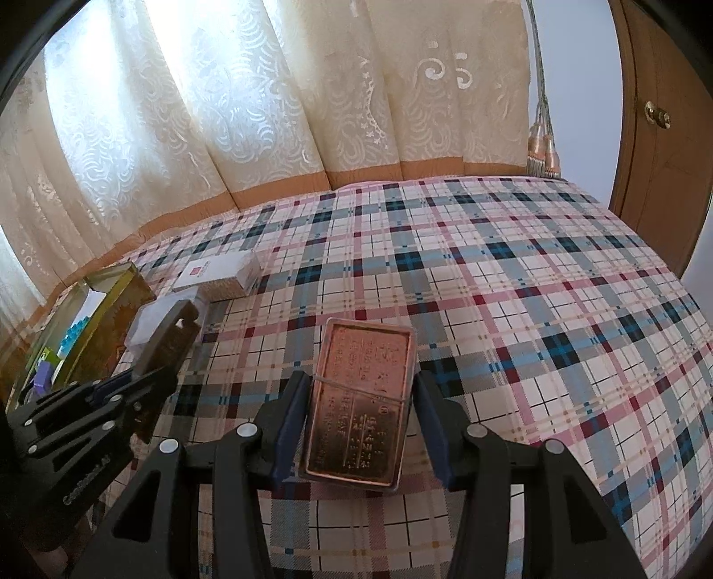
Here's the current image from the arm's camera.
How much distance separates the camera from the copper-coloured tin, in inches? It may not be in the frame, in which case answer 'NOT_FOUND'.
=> 4in
